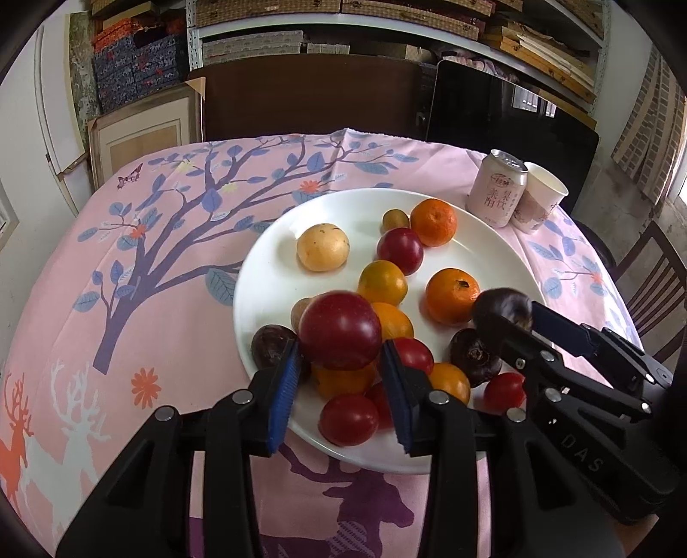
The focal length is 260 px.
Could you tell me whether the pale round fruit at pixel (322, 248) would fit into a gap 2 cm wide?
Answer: no
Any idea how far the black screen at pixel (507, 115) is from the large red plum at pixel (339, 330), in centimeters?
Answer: 253.0 cm
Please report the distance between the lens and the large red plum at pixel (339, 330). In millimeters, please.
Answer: 110 mm
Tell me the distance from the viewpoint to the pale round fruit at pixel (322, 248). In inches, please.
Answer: 8.1 in
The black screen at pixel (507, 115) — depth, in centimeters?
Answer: 158.9 cm
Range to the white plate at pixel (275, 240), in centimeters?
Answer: 21.4 cm
